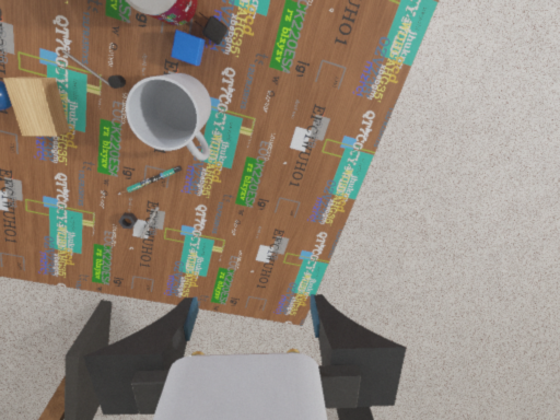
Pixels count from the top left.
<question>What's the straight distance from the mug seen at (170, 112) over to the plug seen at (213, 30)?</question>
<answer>The segment joining the mug seen at (170, 112) and the plug seen at (213, 30) has a length of 13.8 centimetres.</answer>
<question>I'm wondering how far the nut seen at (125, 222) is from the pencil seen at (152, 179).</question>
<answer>The distance of the pencil seen at (152, 179) from the nut seen at (125, 222) is about 10.4 centimetres.</answer>
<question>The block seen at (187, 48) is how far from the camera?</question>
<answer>The camera is separated from the block seen at (187, 48) by 43.0 centimetres.</answer>
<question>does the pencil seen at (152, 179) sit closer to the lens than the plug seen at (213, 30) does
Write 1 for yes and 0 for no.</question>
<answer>0</answer>
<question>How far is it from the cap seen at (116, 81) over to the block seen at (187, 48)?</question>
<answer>As the crow flies, the cap seen at (116, 81) to the block seen at (187, 48) is 11.8 centimetres.</answer>
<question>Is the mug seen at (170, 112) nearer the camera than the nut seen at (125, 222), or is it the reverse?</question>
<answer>The nearer to the camera, of the mug seen at (170, 112) and the nut seen at (125, 222), is the mug.</answer>
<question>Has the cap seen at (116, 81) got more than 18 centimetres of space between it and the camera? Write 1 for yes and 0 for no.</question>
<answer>1</answer>
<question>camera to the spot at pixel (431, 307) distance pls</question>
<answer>The range from the camera to the spot at pixel (431, 307) is 188.3 centimetres.</answer>
